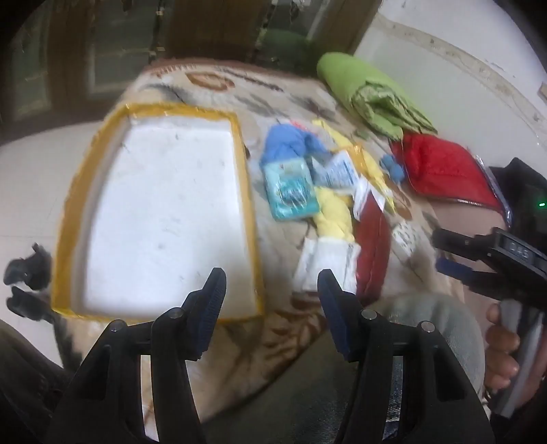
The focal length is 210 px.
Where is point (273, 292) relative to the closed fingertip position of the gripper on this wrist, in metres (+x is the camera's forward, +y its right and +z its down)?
(0.053, 0.002, 0.028)

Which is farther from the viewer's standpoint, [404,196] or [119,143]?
[404,196]

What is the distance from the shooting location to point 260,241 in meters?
0.21

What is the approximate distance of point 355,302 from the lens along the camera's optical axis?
0.08m

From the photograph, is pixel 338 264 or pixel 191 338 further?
pixel 338 264

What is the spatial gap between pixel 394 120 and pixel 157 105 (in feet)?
1.93

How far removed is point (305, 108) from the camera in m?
0.56

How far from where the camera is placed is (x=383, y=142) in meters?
0.50

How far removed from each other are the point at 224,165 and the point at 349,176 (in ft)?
0.55

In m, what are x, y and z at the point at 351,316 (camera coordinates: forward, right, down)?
(0.076, 0.033, 0.038)

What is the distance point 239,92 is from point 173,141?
1.073 feet

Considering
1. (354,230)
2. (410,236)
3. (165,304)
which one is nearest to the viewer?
(165,304)

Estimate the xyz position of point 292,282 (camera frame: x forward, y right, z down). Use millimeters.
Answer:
(198, 20, 57)

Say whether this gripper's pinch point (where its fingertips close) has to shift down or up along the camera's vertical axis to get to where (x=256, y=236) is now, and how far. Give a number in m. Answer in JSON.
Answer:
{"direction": "up", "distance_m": 0.023}

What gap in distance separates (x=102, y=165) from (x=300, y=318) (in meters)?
0.28

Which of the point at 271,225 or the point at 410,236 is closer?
the point at 271,225

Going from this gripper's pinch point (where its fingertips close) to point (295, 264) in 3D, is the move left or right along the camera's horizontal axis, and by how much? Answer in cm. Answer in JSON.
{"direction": "right", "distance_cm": 2.5}

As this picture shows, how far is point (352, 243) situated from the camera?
0.789ft

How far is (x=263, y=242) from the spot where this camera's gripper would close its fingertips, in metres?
0.09

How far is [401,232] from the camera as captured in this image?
323 mm

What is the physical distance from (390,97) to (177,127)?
52.7 centimetres

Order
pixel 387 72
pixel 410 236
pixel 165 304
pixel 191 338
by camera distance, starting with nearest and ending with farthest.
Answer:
pixel 191 338 → pixel 165 304 → pixel 410 236 → pixel 387 72

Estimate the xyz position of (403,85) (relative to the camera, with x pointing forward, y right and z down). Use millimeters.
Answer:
(689, 631, -657)

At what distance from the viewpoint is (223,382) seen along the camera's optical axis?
0.12 meters

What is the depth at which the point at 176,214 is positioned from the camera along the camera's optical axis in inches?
7.86

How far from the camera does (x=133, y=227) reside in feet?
0.57

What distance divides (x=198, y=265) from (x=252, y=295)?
0.06 meters
